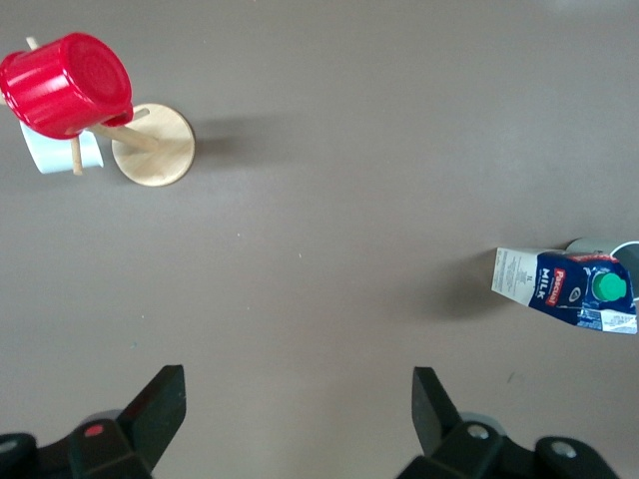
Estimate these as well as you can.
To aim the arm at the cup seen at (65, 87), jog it 19.1 cm to the left and 17.2 cm up.
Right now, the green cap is 41.8 cm from the gripper tips.
